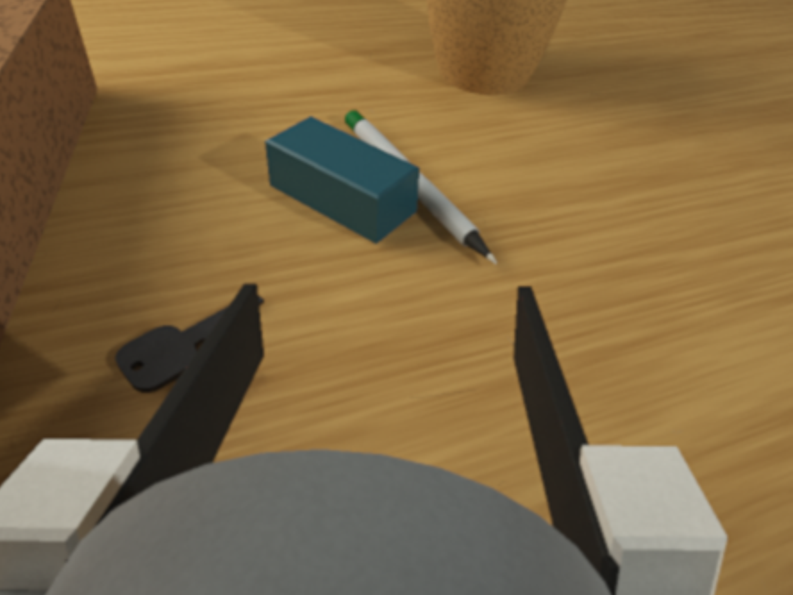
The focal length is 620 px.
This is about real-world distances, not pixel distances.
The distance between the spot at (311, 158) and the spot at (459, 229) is 7 centimeters.
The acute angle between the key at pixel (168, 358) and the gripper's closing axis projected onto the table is 45 deg.
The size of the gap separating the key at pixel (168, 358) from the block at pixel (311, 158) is 5 centimeters.
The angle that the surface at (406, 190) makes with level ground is 89 deg.
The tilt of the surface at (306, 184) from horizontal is 90 deg.
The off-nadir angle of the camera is 43 deg.
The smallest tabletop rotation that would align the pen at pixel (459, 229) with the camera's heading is 33 deg.
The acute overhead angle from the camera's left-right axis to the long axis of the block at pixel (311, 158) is 37 deg.
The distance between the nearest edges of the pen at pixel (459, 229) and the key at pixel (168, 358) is 8 centimeters.
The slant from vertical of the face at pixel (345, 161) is 90 deg.
